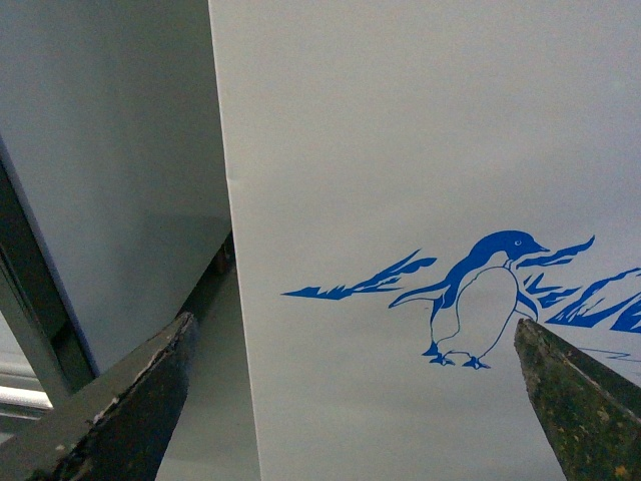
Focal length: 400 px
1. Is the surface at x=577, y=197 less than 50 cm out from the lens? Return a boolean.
true
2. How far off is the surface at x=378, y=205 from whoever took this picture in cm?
~26 cm
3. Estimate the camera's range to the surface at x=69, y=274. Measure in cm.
~47 cm
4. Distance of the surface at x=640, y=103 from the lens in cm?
~21 cm
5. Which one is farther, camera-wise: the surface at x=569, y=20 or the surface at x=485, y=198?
the surface at x=485, y=198
